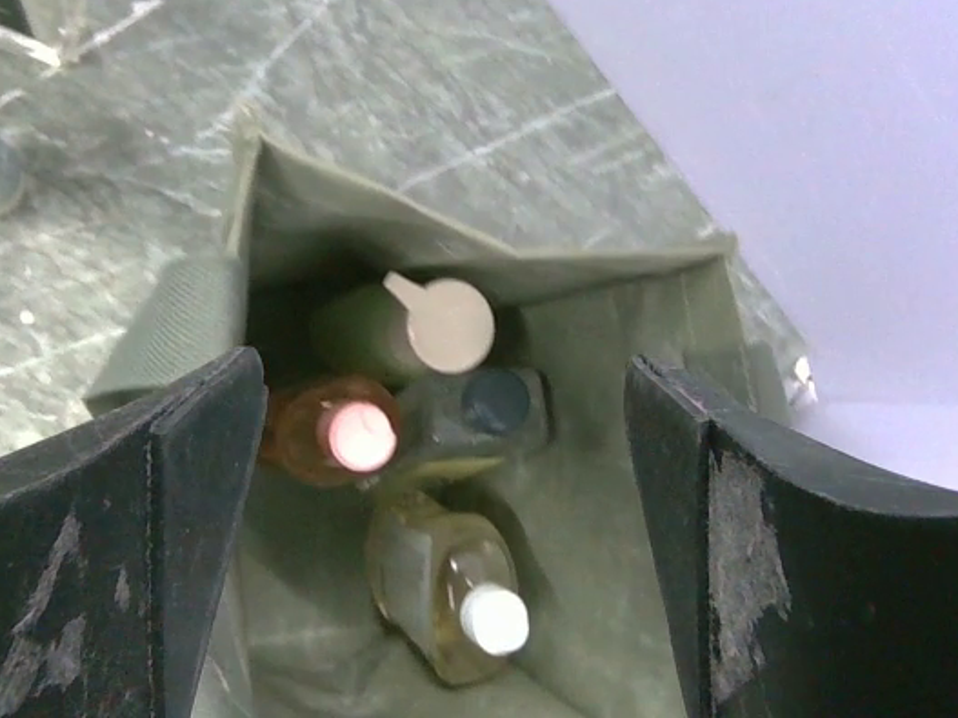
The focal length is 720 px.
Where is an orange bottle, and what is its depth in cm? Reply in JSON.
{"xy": [331, 428], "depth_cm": 32.0}
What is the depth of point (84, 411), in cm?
45.8
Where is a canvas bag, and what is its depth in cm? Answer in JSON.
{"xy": [302, 649], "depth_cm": 48.4}
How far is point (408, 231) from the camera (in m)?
0.289
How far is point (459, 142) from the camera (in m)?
0.588
